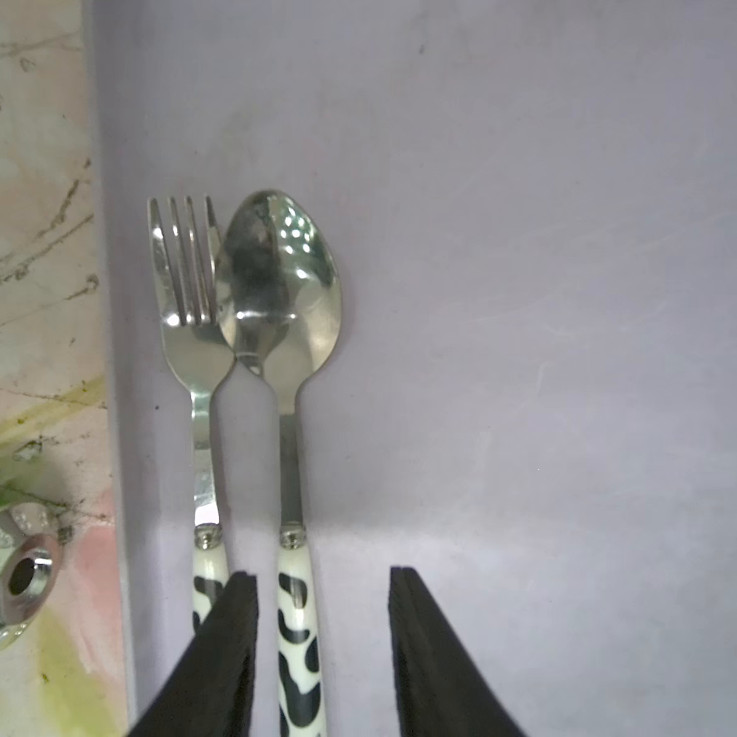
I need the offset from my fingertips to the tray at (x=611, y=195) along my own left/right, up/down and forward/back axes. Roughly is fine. 4 inches to the right, 3 inches up and 3 inches forward
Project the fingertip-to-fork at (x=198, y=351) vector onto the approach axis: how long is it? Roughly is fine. around 2 inches
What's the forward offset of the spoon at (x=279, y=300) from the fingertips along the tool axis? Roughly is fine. around 2 inches
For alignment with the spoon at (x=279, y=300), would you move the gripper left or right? left
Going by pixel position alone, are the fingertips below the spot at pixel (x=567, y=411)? yes
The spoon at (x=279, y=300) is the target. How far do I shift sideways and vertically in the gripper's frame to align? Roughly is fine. 1 inch to the left and 2 inches up
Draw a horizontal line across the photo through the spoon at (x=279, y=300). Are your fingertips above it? no
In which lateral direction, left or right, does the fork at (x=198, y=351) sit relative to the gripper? left
